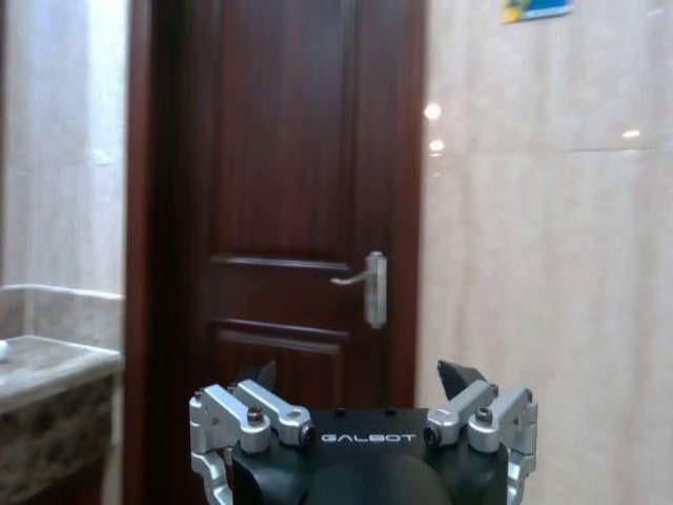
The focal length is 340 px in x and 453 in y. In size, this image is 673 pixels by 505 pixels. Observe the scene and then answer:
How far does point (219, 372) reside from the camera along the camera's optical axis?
1018 mm

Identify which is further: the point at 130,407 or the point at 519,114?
the point at 130,407

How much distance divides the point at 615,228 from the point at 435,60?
45.2 cm

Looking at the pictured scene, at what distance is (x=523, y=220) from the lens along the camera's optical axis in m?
0.723

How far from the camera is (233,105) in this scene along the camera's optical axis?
100.3cm

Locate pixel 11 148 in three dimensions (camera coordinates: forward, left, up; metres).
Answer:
(1.023, 0.998, 0.239)

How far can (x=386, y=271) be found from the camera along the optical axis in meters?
0.881

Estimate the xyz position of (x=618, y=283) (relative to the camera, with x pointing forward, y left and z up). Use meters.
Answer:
(0.677, -0.548, -0.042)

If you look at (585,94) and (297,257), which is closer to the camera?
(585,94)

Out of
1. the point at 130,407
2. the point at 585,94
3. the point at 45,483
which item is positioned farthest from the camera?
the point at 130,407

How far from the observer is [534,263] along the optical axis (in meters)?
0.716

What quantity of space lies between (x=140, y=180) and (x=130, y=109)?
0.490 feet

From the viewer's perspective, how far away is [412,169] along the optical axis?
2.509 ft

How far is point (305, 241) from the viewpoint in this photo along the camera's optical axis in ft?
3.118

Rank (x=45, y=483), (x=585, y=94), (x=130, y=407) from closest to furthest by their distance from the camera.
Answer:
(x=585, y=94), (x=45, y=483), (x=130, y=407)

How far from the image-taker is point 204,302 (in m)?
1.029

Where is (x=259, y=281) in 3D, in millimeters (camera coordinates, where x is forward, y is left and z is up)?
(986, 239, -55)

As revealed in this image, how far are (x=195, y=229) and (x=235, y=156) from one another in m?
0.210

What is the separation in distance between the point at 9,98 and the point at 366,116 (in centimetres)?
106.3

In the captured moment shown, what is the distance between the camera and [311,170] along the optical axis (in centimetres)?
94.4

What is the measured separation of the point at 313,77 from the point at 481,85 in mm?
436

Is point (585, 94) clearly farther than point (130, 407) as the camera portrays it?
No

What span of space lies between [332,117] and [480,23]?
0.386 metres
